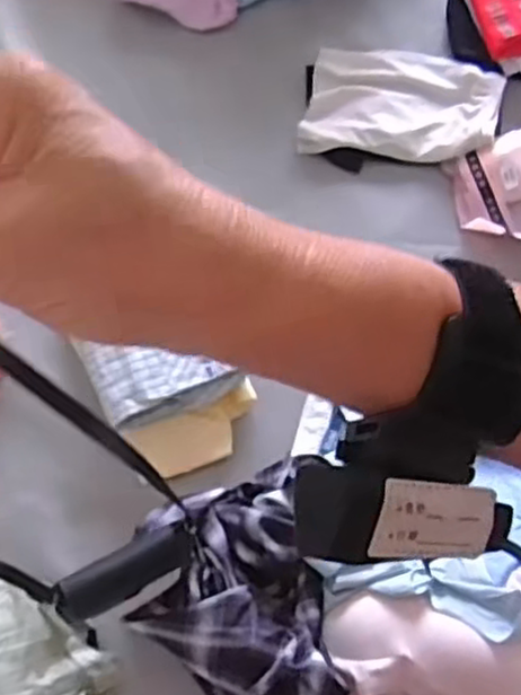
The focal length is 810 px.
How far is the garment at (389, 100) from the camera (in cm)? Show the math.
Edge pixels: (309, 98), (500, 114)
Real size: about 25.4 cm
Size in pixels = sqrt((500 - 309)^2 + (114 - 98)^2) = 192 px
Distance = focal length * real size / size in pixels = 810 * 25.4 / 192 = 107.2 cm
